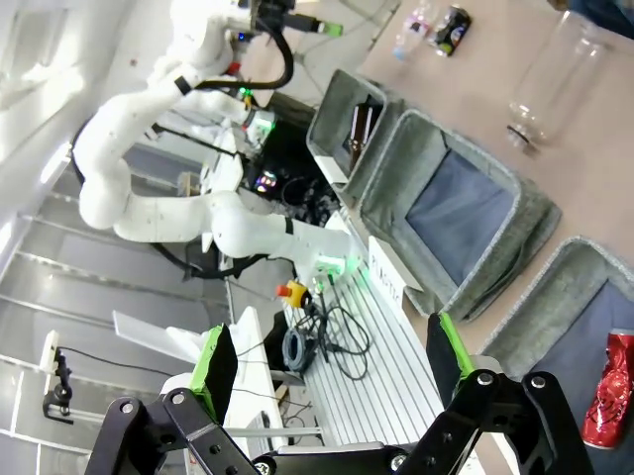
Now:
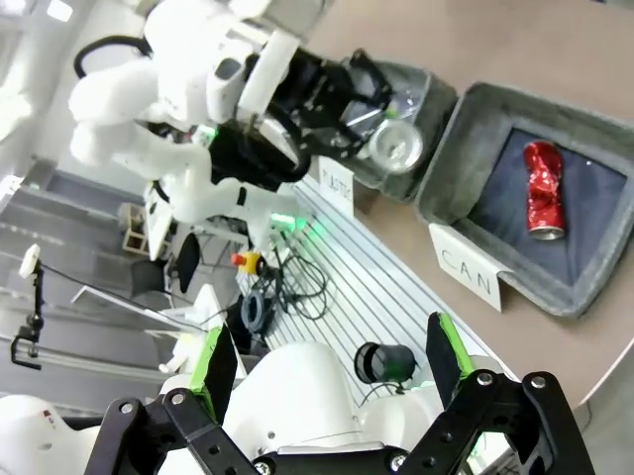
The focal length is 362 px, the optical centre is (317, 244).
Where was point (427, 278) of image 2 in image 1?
hidden
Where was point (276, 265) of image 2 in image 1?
[321, 307]
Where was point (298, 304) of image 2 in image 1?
[339, 356]
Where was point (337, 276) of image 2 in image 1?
[381, 341]
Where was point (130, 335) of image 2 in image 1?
[181, 308]
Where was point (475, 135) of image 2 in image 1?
[559, 287]
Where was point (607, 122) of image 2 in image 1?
out of view
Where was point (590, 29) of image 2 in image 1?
out of view
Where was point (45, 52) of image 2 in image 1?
[97, 24]
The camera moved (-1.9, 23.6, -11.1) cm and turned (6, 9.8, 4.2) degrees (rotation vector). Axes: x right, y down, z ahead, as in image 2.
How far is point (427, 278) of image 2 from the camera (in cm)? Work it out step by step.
In image 1: hidden, so can't triangulate
Estimated depth ≈ 57.0 cm
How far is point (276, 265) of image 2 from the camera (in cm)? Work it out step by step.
In image 1: (321, 307)
Lens distortion: small
Corrected for the turn = (321, 307) rotated by (-6, -9.8, -4.2) degrees = (264, 350)
Shift in y = 350 − 265 = 85 px
Pixels from centre = 350 − 244 = 106 px
Depth = (focal length × move down − pixels from centre × move ahead) ÷ shift = (362 × 23.6 − 106 × (-11.1)) ÷ 85 = (8543.2 − (-1176.6)) ÷ 85 = 9719.8 ÷ 85 = 114.4 cm
